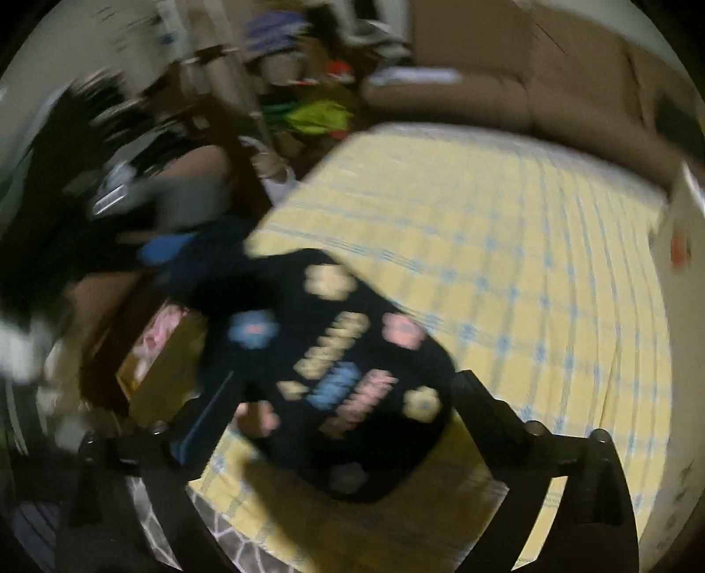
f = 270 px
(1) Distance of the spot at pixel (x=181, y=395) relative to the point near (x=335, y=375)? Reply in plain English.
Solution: Approximately 16.0 centimetres.
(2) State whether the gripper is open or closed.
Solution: Open
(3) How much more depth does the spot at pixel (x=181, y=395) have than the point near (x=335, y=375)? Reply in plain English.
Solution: Around 6.2 centimetres, I think.
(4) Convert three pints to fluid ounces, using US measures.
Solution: Three US pints equal 48 US fluid ounces.
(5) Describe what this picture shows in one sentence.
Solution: A blurry view of a cluttered room shows a dark fabric item with colourful flowers and lettering held over a yellow checked cloth, with a brown sofa behind.
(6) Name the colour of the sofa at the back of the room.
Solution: Brown
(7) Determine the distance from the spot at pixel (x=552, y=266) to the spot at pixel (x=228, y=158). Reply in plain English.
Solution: I'd say 80.4 centimetres.
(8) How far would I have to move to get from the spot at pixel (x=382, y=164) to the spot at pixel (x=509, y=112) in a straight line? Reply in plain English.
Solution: Close to 65.1 centimetres.
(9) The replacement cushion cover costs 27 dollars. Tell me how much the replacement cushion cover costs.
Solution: 27 dollars
